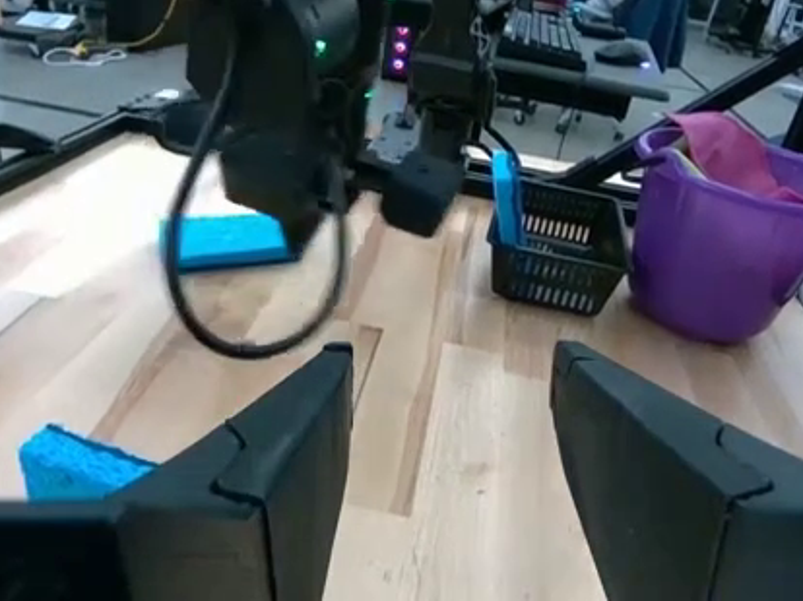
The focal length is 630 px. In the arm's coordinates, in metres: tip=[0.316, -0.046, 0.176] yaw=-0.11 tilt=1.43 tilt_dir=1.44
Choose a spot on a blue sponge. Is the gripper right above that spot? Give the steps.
Blue sponge: at (74, 468)
Spot straight below the gripper: below the picture
Gap right in the picture ≈ -0.118 m
Gap up in the picture ≈ 0.084 m
Picture right, in the arm's axes = (cos(yaw), sin(yaw)) = (cos(-0.11), sin(-0.11)) = (0.994, -0.110)
Picture up, in the arm's axes = (-sin(yaw), cos(yaw)) = (0.110, 0.994)
Move = gap right × picture right + gap up × picture up = -0.118 × (0.994, -0.110) + 0.084 × (0.110, 0.994) = (-0.108, 0.096) m
Goal = tip + move = (0.316, -0.046) + (-0.108, 0.096) = (0.208, 0.050) m
Length of the move = √((-0.108)² + 0.096²) = 0.144 m
Lined up (within 0.02 m)? 0.144 ≥ 0.02, so no
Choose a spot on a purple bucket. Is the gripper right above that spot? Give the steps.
Purple bucket: at (730, 245)
Spot straight below the gripper: below the picture
Gap right in the picture ≈ 0.234 m
Gap up in the picture ≈ 0.305 m
Picture right, in the arm's axes = (cos(yaw), sin(yaw)) = (cos(-0.11), sin(-0.11)) = (0.994, -0.110)
Picture up, in the arm's axes = (-sin(yaw), cos(yaw)) = (0.110, 0.994)
Move = gap right × picture right + gap up × picture up = 0.234 × (0.994, -0.110) + 0.305 × (0.110, 0.994) = (0.266, 0.277) m
Goal = tip + move = (0.316, -0.046) + (0.266, 0.277) = (0.582, 0.231) m
Length of the move = √(0.266² + 0.277²) = 0.384 m
Lined up (within 0.02 m)? 0.384 ≥ 0.02, so no
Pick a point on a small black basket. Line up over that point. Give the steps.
Small black basket: at (561, 272)
Spot straight below the gripper: below the picture
Gap right in the picture ≈ 0.134 m
Gap up in the picture ≈ 0.338 m
Picture right, in the arm's axes = (cos(yaw), sin(yaw)) = (cos(-0.11), sin(-0.11)) = (0.994, -0.110)
Picture up, in the arm's axes = (-sin(yaw), cos(yaw)) = (0.110, 0.994)
Move = gap right × picture right + gap up × picture up = 0.134 × (0.994, -0.110) + 0.338 × (0.110, 0.994) = (0.170, 0.321) m
Goal = tip + move = (0.316, -0.046) + (0.170, 0.321) = (0.486, 0.275) m
Length of the move = √(0.170² + 0.321²) = 0.363 m
Already lined up (within 0.02 m)? 0.363 ≥ 0.02, so no
